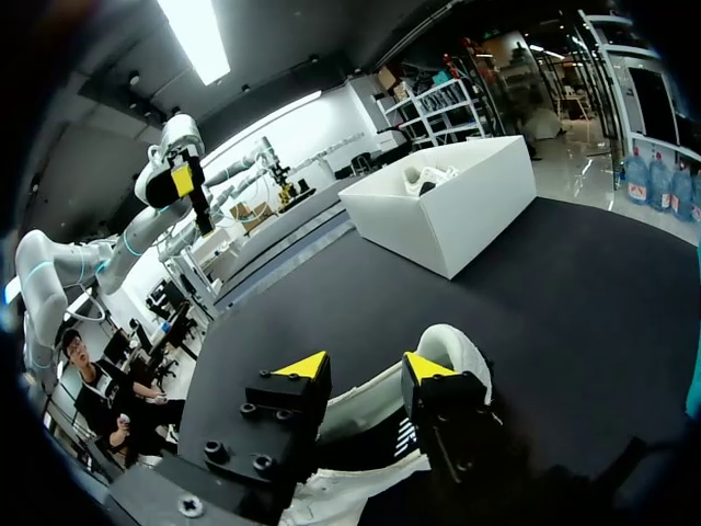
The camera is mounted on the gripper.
How far back from the lens is the spot at (533, 119)? Answer in m. Return JSON.
=> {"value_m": 2.92}
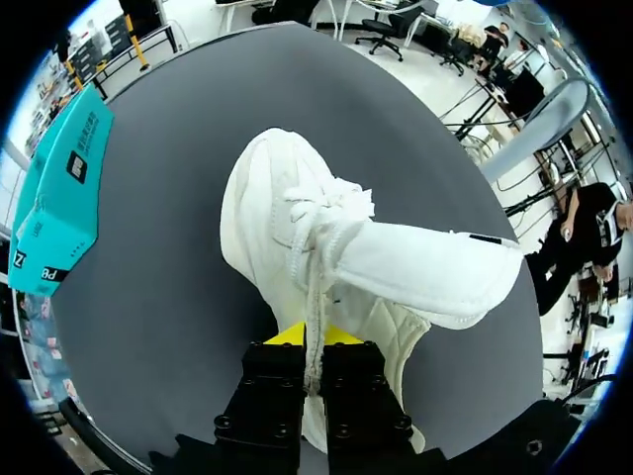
How far back from the lens is the spot at (445, 382)? Answer in m. Return JSON.
=> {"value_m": 0.20}
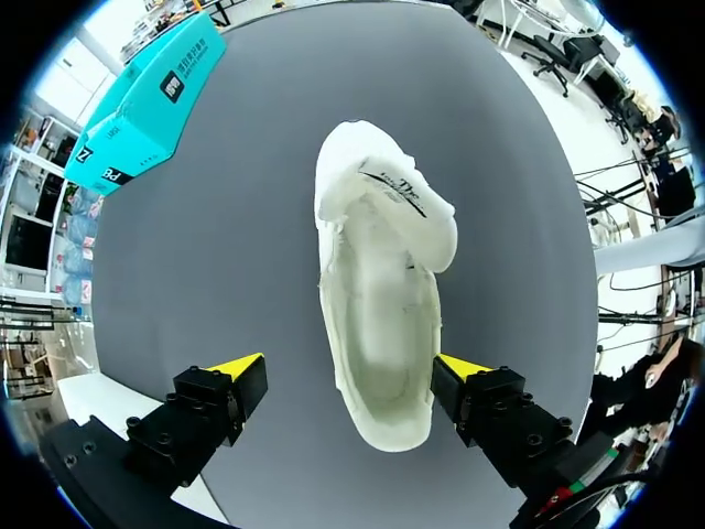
How far back from the lens is the spot at (187, 331)? Answer in m. Return JSON.
=> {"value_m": 0.24}
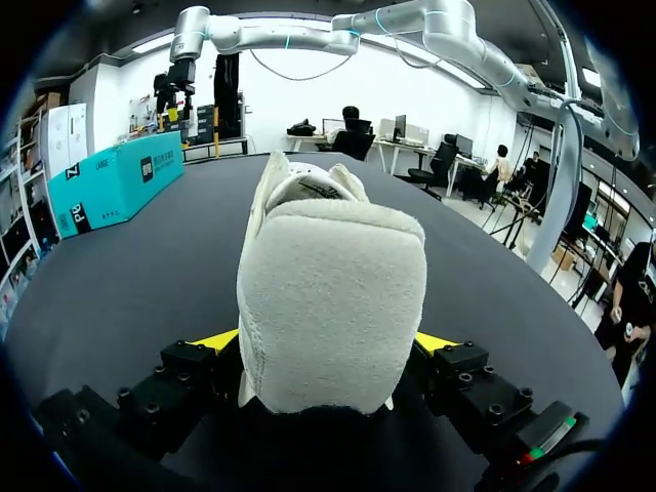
How far back from the lens is the spot at (383, 126)? Answer in m. Return JSON.
=> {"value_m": 2.99}
